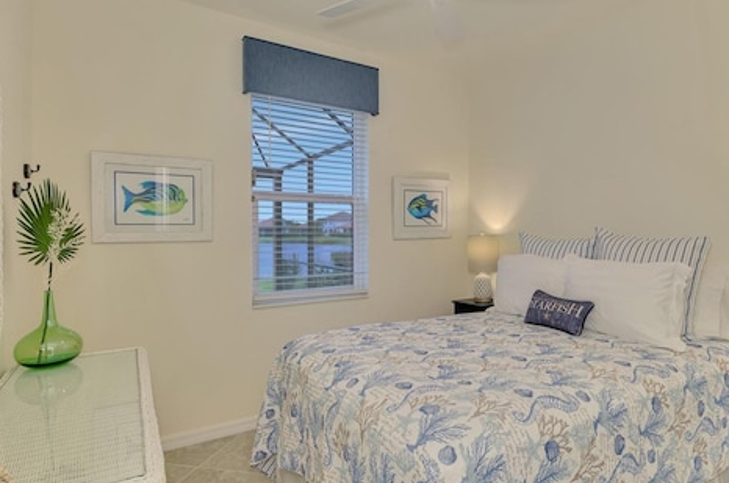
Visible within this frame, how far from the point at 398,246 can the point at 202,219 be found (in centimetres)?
150

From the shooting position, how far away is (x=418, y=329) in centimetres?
255

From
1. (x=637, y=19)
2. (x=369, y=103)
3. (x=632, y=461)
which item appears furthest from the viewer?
(x=369, y=103)

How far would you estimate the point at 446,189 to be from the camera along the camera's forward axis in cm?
403

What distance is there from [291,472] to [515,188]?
101 inches

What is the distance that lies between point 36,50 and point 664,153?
138 inches

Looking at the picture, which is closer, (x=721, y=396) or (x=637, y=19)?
(x=721, y=396)

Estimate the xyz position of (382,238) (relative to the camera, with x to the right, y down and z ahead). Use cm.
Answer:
(15, -3, 374)

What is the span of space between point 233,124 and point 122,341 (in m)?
1.46

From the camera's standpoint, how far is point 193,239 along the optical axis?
9.96 ft

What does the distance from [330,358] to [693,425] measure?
1472mm

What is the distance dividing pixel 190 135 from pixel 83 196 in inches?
26.5

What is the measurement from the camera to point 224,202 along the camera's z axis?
3141 mm

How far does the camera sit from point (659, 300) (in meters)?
2.13

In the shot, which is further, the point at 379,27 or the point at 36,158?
the point at 379,27

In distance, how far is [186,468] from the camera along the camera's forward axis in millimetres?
2747

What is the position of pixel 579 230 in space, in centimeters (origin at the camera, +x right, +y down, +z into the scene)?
(149, -8, 313)

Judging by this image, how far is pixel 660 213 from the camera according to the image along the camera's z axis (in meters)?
2.65

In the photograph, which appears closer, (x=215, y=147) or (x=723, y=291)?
(x=723, y=291)

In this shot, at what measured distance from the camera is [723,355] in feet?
6.50

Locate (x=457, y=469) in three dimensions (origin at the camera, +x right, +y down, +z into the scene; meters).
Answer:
(0.25, 0.60, 1.24)

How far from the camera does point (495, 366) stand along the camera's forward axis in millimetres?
1853

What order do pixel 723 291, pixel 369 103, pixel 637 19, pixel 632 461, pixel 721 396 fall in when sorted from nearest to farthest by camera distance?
1. pixel 632 461
2. pixel 721 396
3. pixel 723 291
4. pixel 637 19
5. pixel 369 103
